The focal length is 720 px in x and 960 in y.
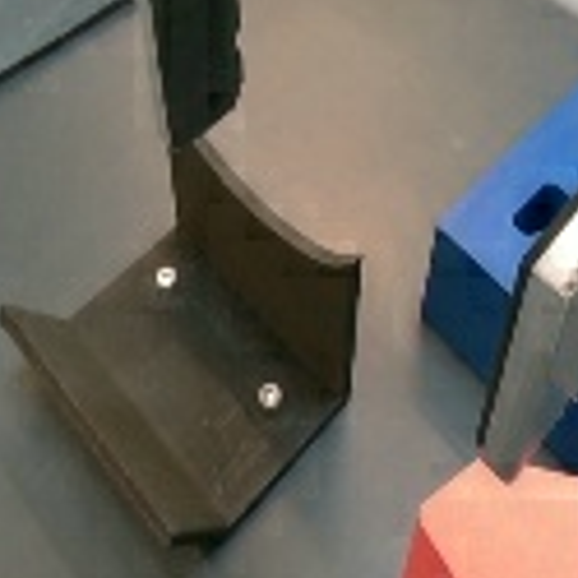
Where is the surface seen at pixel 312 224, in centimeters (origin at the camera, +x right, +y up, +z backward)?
(1.3, 2.6, -40.0)

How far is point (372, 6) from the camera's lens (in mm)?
503

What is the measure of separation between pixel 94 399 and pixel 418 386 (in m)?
0.150

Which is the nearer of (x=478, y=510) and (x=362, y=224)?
(x=478, y=510)

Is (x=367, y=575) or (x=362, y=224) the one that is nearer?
(x=367, y=575)

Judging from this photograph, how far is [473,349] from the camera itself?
343 mm

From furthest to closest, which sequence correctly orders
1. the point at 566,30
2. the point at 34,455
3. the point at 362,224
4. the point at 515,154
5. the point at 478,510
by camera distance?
the point at 566,30, the point at 362,224, the point at 515,154, the point at 34,455, the point at 478,510

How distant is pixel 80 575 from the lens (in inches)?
11.73

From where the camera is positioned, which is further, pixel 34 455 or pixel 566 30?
pixel 566 30

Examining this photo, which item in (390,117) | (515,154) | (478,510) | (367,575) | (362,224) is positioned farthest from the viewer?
(390,117)

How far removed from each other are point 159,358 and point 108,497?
0.056 m

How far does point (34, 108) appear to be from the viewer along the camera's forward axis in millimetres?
448

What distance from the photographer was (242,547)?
30.4 cm

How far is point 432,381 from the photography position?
0.348m

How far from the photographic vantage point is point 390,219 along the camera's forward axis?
1.321 feet

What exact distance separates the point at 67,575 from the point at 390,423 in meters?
0.152

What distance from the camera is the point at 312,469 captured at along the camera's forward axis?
0.323 m

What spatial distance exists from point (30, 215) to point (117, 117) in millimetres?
73

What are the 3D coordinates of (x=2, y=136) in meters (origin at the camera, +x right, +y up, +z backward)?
(-0.168, 0.066, -0.436)

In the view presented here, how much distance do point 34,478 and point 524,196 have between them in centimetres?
24.4

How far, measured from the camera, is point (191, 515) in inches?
11.32

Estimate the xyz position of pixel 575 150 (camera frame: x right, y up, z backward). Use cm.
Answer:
(14.0, 5.0, -35.4)

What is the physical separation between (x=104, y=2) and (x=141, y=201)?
139 mm
